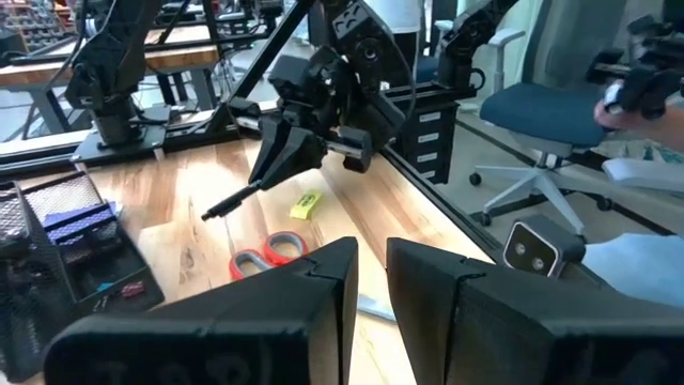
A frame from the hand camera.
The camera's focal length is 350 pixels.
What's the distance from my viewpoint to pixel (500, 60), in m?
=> 1.665m
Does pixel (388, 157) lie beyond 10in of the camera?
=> Yes
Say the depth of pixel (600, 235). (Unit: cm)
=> 165.5cm
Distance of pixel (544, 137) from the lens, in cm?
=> 150.8cm
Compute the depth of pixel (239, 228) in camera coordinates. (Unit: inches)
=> 14.9in
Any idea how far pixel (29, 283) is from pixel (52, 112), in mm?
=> 1487mm
